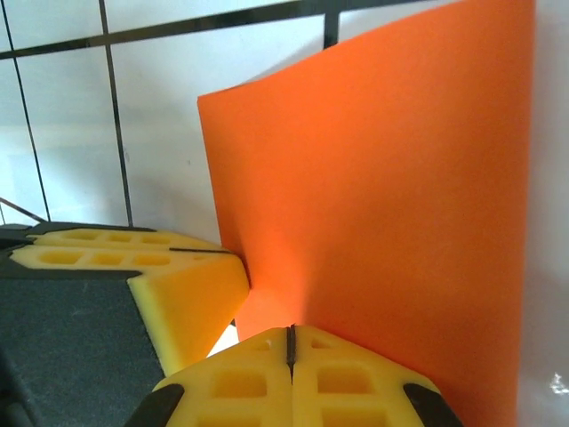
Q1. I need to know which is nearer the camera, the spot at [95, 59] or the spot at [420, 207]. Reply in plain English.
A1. Should be the spot at [420, 207].

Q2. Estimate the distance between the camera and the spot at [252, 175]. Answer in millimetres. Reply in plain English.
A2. Its depth is about 103 mm.

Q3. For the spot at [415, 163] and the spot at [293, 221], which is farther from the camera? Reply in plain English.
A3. Farther: the spot at [293, 221]

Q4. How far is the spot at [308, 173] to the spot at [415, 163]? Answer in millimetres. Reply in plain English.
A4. 27 mm

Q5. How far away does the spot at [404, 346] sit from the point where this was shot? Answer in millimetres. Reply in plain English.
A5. Estimated at 76 mm.

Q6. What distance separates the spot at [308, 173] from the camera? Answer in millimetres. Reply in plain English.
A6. 87 mm or so.

